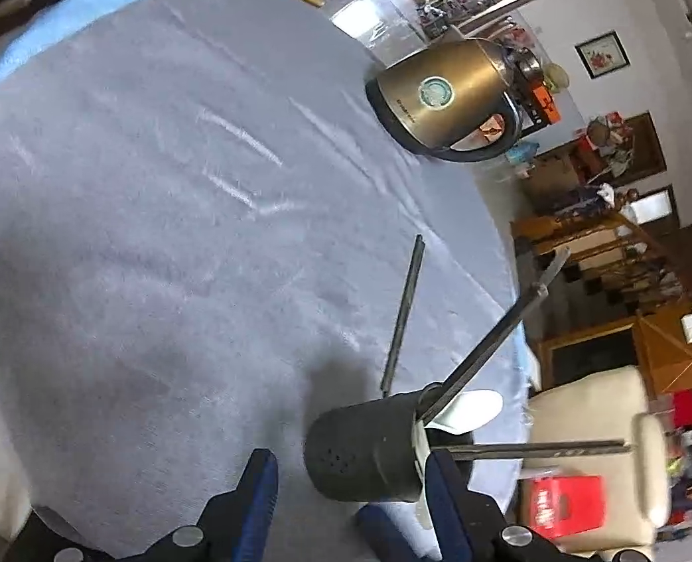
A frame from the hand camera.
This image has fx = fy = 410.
(1) Let me know the depth of the surface at [599, 198].
Solution: About 2.69 m
(2) distance from camera to the surface at [676, 289]?
Solution: About 2.97 m
(3) Need to know the nearer one: the surface at [44, 338] or the surface at [487, 464].
Solution: The surface at [44, 338]
(4) How long would a straight line from the surface at [87, 427] to the surface at [487, 464] be?
Solution: About 0.47 m
(5) Which is closest to the camera between the surface at [87, 427] and the surface at [235, 86]?
Solution: The surface at [87, 427]
